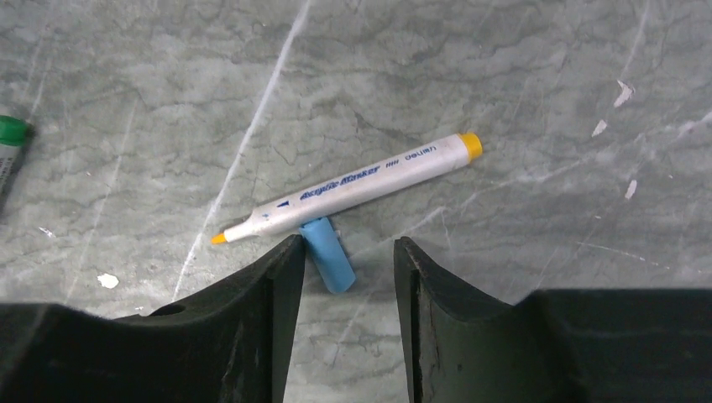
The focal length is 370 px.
To put the green cap at [13, 133] where the blue cap at [330, 259] is, should it go right or left in the photo? Answer: right
Is it true that advancing the gripper 5 centimetres would make its fingertips overshoot the green cap at [13, 133]? Answer: yep
If the blue cap at [330, 259] were slid to the green cap at [13, 133], which way would it move in the image, down or up? Answer: up
